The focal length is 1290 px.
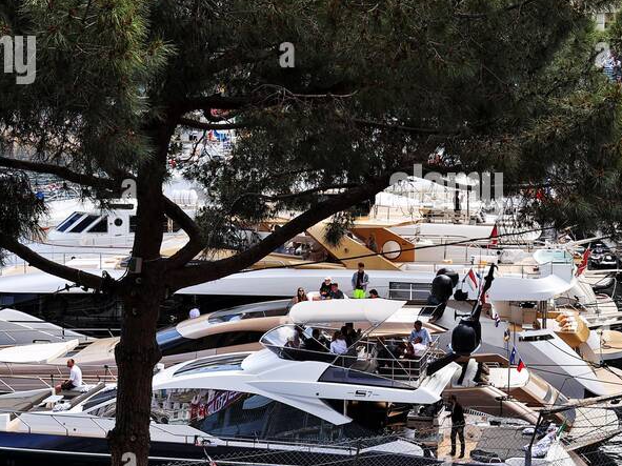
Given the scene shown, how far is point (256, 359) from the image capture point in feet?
77.0

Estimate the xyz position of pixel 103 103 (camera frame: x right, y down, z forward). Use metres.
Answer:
(-1.56, -0.98, 10.04)

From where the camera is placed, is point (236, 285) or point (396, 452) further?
point (236, 285)

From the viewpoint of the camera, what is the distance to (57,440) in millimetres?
24422

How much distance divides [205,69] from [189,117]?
1212 millimetres

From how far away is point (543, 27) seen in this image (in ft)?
38.1

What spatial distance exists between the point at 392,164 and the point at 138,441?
3.42 metres

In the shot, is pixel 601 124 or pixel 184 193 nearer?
pixel 601 124

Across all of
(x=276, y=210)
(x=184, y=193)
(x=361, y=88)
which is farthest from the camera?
(x=184, y=193)

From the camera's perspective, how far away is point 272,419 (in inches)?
890

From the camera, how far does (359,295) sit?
101 feet

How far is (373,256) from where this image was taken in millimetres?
36388

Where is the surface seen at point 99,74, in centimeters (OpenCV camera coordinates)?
(-157, -119, 991)

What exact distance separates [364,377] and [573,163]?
1123 centimetres

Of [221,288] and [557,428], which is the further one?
[221,288]

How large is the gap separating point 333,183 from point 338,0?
2144mm

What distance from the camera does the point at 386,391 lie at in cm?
2226

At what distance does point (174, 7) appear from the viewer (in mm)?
10893

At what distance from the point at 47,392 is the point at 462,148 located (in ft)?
60.9

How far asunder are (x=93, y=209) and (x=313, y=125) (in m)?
32.1

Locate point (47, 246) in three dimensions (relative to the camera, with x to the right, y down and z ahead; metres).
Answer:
(-8.07, 0.43, 40.91)

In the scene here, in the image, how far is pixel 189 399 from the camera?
2398 centimetres

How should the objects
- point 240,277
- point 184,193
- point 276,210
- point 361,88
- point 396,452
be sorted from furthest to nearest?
1. point 184,193
2. point 240,277
3. point 396,452
4. point 276,210
5. point 361,88
